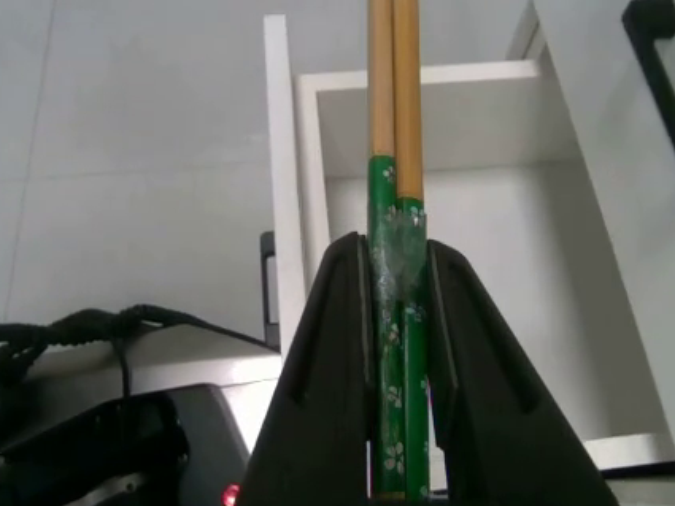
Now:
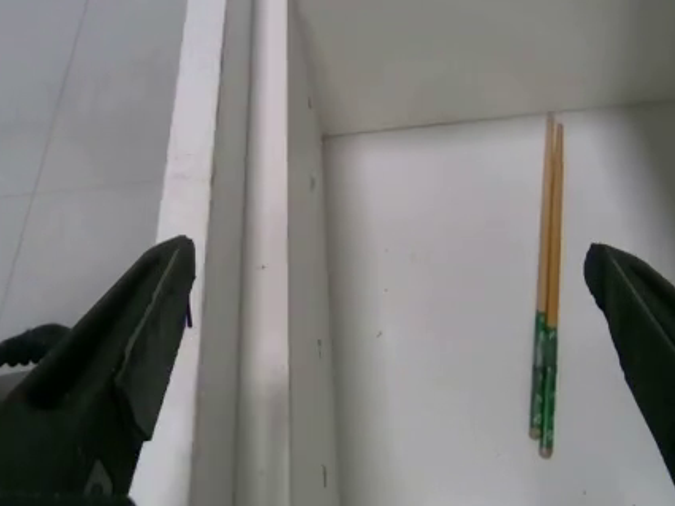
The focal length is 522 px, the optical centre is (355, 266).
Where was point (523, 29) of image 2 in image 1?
[465, 120]
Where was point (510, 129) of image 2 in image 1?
[457, 174]
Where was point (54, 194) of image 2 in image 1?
[53, 179]
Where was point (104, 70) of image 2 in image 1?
[86, 55]
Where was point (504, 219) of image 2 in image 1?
[451, 243]
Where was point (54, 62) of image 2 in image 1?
[35, 45]
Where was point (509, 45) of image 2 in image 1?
[455, 128]
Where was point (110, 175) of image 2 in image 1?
[104, 161]
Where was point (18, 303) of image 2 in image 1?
[32, 281]
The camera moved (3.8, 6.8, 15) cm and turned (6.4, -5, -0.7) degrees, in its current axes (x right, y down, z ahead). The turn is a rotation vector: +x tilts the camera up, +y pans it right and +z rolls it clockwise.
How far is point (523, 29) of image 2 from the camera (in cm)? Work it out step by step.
Same point in image 1: (465, 120)
Lens distortion: small
Corrected for the turn = (465, 120) rotated by (-6.4, 5, 0.7) degrees = (512, 180)
Disparity in y = 180 - 29 = 151 px
Pixels from centre = 180 - 266 = -86 px
Depth = (focal length · move down - pixels from centre · move ahead) / disparity = (522 · 6.8 - (-86) · 15) / 151 = (3549.6 - (-1290)) / 151 = 4839.6 / 151 = 32.1 cm
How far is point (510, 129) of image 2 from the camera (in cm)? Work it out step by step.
Same point in image 1: (457, 174)
Lens distortion: small
Corrected for the turn = (457, 174) rotated by (-6.4, 5, 0.7) degrees = (504, 233)
Disparity in y = 233 - 129 = 104 px
Pixels from centre = 233 - 266 = -33 px
Depth = (focal length · move down - pixels from centre · move ahead) / disparity = (522 · 6.8 - (-33) · 15) / 104 = (3549.6 - (-495)) / 104 = 4044.6 / 104 = 38.9 cm
